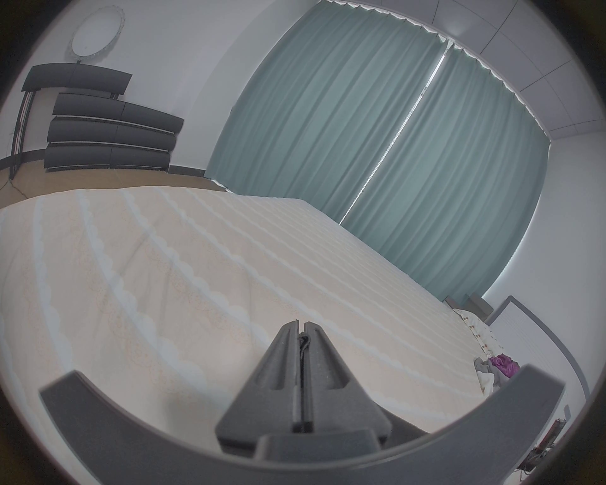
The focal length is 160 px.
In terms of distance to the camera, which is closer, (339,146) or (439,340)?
(439,340)

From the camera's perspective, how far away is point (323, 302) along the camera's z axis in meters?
0.264

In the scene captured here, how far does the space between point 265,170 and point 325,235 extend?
113.9 cm

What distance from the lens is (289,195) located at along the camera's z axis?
4.741ft

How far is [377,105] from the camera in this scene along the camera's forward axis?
1.032 m

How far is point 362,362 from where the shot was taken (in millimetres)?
185

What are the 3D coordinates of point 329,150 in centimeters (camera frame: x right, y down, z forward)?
(21.8, -77.1, 125.3)

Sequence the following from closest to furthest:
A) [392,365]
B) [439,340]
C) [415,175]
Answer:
1. [392,365]
2. [439,340]
3. [415,175]

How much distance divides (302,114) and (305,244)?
1.403m

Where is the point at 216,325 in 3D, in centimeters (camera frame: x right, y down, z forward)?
(-8.2, 7.9, 13.5)

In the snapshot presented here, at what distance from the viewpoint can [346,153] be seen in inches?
47.82

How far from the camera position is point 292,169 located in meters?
1.383

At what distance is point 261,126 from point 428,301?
193.8cm

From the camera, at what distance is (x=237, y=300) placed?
0.573ft

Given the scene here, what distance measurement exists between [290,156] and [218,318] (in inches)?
58.52

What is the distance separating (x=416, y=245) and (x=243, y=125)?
79.64 inches

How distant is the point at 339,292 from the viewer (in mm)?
319

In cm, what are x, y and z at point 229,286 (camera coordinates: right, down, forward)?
(-9.0, 5.3, 18.5)

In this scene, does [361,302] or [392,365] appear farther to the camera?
[361,302]

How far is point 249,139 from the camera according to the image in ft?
4.732

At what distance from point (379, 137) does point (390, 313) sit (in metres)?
1.327

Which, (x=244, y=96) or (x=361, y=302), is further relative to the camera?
(x=244, y=96)

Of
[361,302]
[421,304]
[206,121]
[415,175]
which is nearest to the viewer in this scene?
[361,302]
